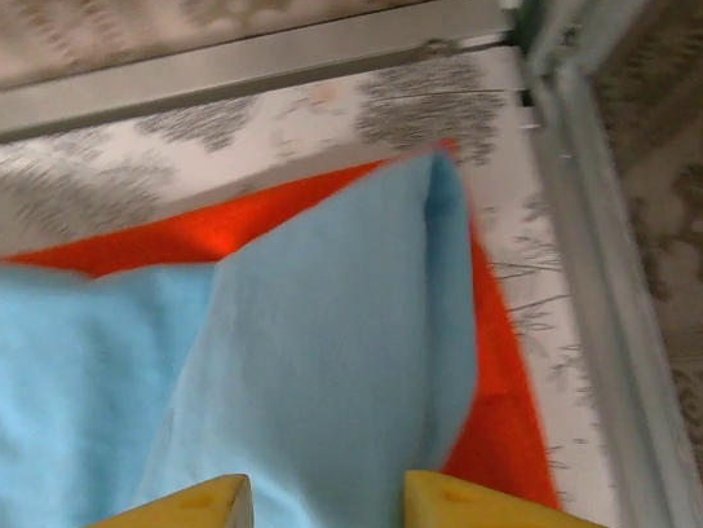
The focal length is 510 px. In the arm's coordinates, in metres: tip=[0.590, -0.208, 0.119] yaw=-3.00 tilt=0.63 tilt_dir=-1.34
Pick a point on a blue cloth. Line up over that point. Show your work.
Blue cloth: pixel (305, 363)
Going straight down, the gripper lands at: (335, 473)
Gap right in the image: about -0.008 m
Gap up in the image: about 0.027 m
Image right, in the arm's axes = (cos(yaw), sin(yaw)) = (cos(-3.00), sin(-3.00)) = (-0.990, -0.141)
Image up, in the arm's axes = (-sin(yaw), cos(yaw)) = (0.141, -0.990)
Move = gap right * image right + gap up * image up = -0.008 * (-0.990, -0.141) + 0.027 * (0.141, -0.990) = (0.012, -0.026) m
Target = tip + move = (0.590, -0.208) + (0.012, -0.026) = (0.602, -0.234) m
Distance to move = sqrt(0.012^2 + (-0.026)^2) = 0.029 m
Lined up to begin with (within 0.02 m)? 0.029 >= 0.02, so no
